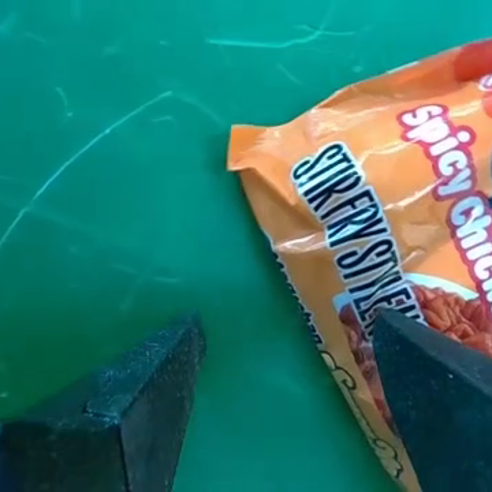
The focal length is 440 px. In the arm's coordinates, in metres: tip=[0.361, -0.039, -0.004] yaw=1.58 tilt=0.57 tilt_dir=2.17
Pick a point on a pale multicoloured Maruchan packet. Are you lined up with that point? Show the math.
Pale multicoloured Maruchan packet: pixel (465, 192)
Going straight down, the gripper lands at: (284, 326)
Gap right in the picture ~ 0.031 m
Gap up in the picture ~ 0.033 m
Picture right, in the arm's axes = (cos(yaw), sin(yaw)) = (cos(1.58), sin(1.58)) = (-0.009, 1.000)
Picture up, in the arm's axes = (-sin(yaw), cos(yaw)) = (-1.000, -0.009)
Move = gap right * picture right + gap up * picture up = 0.031 * (-0.009, 1.000) + 0.033 * (-1.000, -0.009) = (-0.033, 0.031) m
Target = tip + move = (0.361, -0.039) + (-0.033, 0.031) = (0.328, -0.008) m
Length of the move = sqrt((-0.033)**2 + 0.031**2) = 0.045 m
Lined up (within 0.02 m)? 0.045 >= 0.02, so no
